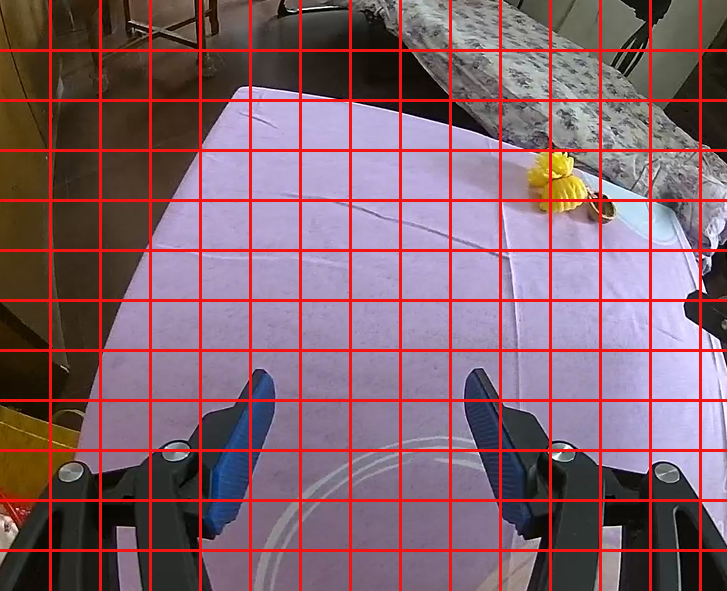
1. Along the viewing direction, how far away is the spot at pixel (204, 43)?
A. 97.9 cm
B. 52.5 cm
A
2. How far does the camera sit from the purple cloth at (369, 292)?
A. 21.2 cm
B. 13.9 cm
A
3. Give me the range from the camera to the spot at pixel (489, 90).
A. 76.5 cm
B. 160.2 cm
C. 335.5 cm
A
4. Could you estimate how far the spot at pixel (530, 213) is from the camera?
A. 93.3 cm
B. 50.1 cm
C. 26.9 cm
C
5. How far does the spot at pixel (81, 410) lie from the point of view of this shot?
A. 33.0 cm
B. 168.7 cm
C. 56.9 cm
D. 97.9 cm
C
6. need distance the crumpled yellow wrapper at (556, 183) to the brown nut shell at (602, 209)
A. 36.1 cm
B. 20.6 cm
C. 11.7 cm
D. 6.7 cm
D
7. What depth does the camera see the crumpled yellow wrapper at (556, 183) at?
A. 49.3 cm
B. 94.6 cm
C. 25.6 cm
C
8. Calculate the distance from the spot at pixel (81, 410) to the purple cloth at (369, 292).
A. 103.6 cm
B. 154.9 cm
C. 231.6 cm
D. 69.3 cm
D
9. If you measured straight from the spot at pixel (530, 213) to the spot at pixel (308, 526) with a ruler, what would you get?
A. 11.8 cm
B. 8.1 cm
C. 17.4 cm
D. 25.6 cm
D
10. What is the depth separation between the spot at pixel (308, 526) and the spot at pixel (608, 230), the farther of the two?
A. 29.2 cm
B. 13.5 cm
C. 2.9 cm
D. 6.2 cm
B
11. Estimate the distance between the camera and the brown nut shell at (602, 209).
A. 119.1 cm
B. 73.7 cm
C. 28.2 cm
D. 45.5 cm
C
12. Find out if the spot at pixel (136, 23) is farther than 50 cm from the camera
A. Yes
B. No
A
